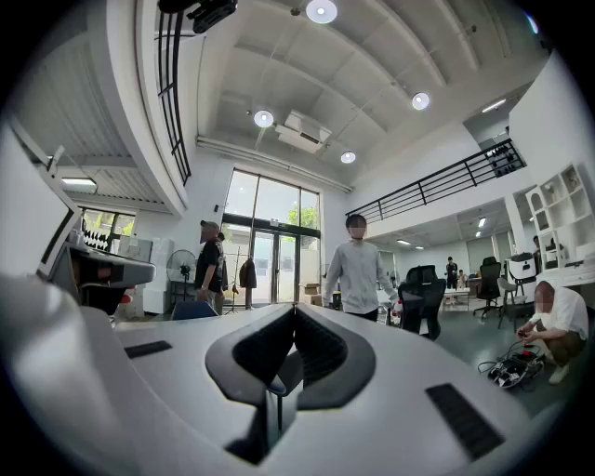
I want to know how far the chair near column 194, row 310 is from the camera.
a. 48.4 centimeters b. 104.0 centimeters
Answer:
b. 104.0 centimeters
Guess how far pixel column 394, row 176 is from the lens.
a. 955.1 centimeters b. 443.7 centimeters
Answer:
b. 443.7 centimeters
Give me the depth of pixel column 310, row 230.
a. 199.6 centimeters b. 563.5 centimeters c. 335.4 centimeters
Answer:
b. 563.5 centimeters
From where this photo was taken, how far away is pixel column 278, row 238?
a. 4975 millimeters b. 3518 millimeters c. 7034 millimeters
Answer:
a. 4975 millimeters
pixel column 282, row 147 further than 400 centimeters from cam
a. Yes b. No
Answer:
a. Yes
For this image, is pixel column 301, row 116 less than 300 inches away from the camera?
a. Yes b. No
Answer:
a. Yes
